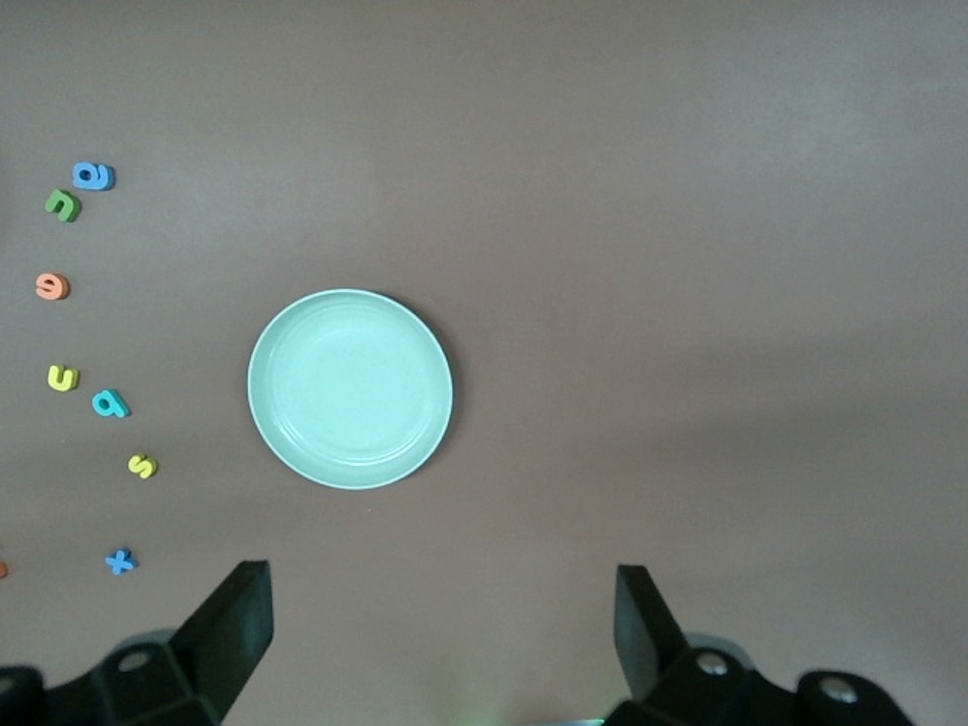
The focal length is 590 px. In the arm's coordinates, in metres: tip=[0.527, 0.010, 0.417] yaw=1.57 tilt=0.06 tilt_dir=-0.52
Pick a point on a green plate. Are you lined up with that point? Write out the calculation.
Green plate: pixel (350, 387)
Going straight down, the gripper lands at: (486, 353)
Offset right in the image ~ -0.136 m
Offset up in the image ~ -0.033 m
Image right, in the arm's axes = (cos(yaw), sin(yaw)) = (cos(1.57), sin(1.57)) = (0.001, 1.000)
Image up, in the arm's axes = (-sin(yaw), cos(yaw)) = (-1.000, 0.001)
Move = offset right * image right + offset up * image up = -0.136 * (0.001, 1.000) + (-0.033) * (-1.000, 0.001) = (0.033, -0.136) m
New position = tip + move = (0.527, 0.010) + (0.033, -0.136) = (0.560, -0.126) m
Length of the move = sqrt(0.033**2 + (-0.136)**2) = 0.140 m
Lined up (within 0.02 m)? 0.140 >= 0.02, so no
